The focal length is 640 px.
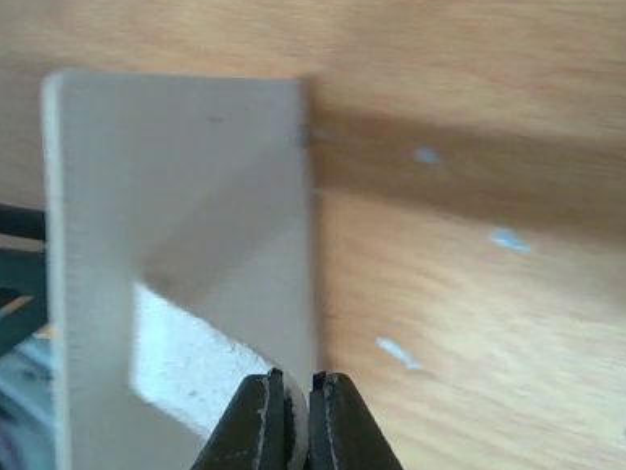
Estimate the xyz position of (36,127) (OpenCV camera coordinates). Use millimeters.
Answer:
(-119, -46, 268)

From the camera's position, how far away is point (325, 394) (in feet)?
0.284

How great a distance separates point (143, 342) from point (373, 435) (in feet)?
0.239

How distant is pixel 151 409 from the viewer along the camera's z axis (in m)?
0.143

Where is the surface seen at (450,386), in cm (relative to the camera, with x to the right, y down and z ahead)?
(3.6, 4.0, 17.2)

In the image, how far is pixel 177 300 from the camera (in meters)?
0.149

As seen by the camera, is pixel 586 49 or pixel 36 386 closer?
pixel 586 49

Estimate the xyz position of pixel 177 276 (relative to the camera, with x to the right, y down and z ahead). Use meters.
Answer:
(-0.031, 0.009, 0.148)

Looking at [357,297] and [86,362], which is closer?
[86,362]

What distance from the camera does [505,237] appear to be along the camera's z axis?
0.519ft

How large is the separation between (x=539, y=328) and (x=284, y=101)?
88 mm

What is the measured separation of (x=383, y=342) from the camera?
0.182 meters

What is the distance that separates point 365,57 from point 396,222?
46mm

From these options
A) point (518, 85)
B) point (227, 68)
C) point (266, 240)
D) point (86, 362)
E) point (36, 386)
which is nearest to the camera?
point (86, 362)

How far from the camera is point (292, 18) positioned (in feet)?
0.606

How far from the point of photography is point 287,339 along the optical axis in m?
0.181

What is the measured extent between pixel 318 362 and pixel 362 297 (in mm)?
25

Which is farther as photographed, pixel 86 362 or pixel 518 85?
pixel 518 85

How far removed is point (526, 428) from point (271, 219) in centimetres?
8.3

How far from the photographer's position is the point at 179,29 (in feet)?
0.696

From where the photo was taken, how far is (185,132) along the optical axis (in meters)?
0.147

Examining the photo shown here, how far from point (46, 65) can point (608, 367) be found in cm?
23.3

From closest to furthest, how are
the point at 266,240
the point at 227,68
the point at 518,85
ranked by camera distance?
1. the point at 518,85
2. the point at 266,240
3. the point at 227,68
